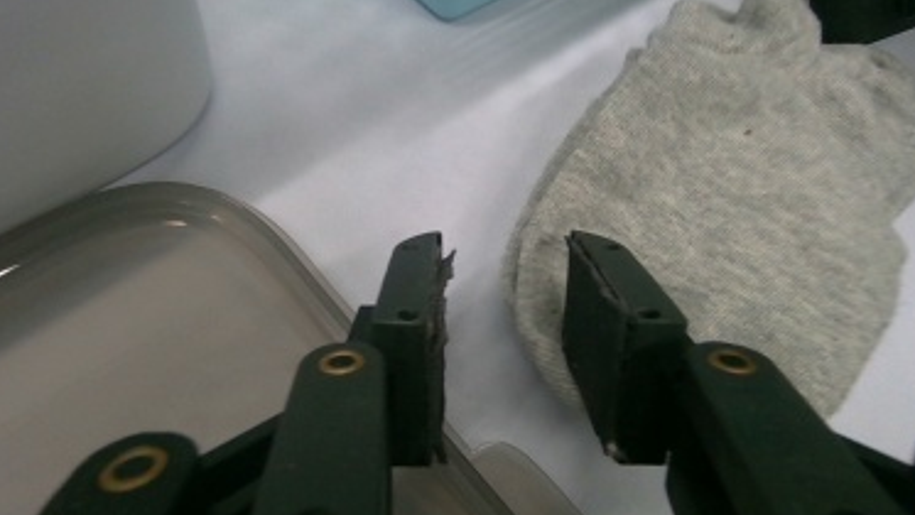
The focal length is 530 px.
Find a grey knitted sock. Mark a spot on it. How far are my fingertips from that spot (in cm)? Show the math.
Where the fingertips would meet: at (497, 283), depth ~ 11.4 cm
Grey knitted sock: at (739, 160), depth ~ 11.5 cm
Forward = object depth - fingertip depth = 11.5 - 11.4 = 0.1 cm
Right of the fingertips ~ 5.3 cm
Down from the fingertips ~ -2.6 cm
Straight-line distance = sqrt(forward**2 + right**2 + down**2) = sqrt(0.1**2 + 5.3**2 + (-2.6)**2) = 5.9 cm
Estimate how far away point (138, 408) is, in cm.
10.4
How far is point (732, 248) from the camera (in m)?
0.10
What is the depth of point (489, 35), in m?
0.17
